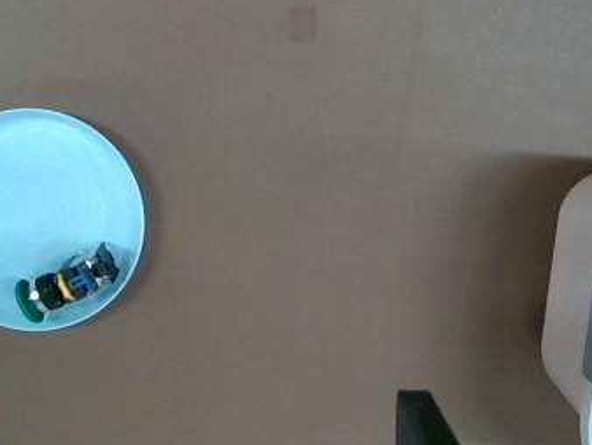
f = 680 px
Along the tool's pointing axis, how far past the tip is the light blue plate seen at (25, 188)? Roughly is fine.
41 cm
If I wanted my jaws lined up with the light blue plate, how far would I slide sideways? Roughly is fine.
left by 17 cm
